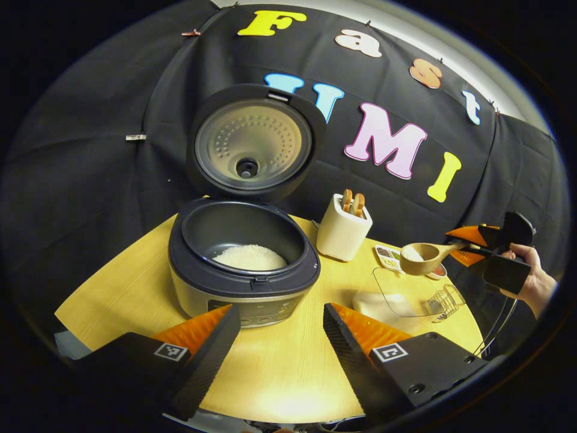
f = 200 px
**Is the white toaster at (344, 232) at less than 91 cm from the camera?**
Yes

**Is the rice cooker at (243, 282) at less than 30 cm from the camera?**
Yes

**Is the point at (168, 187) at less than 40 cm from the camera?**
No

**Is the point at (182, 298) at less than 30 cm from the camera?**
Yes

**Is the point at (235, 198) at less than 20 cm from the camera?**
No

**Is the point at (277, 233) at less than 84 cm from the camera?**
Yes

